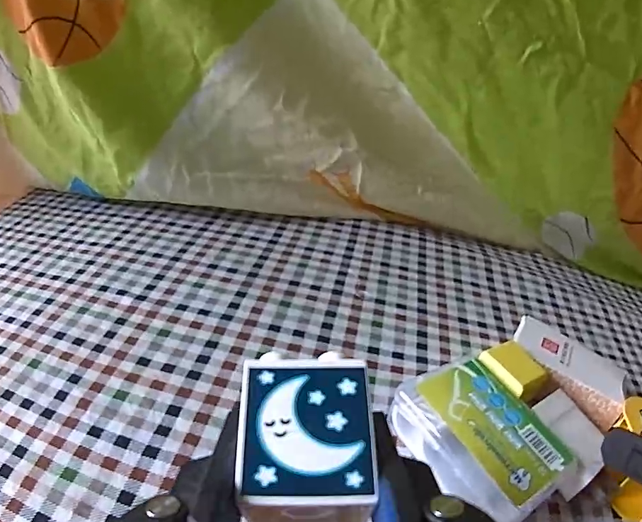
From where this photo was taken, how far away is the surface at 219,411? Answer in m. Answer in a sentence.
From the lens, the surface at 219,411 is about 0.18 meters away.
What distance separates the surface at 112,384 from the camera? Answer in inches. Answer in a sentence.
The distance from the camera to the surface at 112,384 is 7 inches.
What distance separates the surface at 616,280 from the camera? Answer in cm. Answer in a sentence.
The surface at 616,280 is at a depth of 36 centimeters.
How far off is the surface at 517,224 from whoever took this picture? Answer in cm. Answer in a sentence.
The surface at 517,224 is at a depth of 35 centimeters.
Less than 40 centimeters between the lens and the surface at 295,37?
yes
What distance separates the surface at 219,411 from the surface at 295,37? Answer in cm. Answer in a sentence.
Measured point to point, the surface at 219,411 and the surface at 295,37 are 25 centimeters apart.
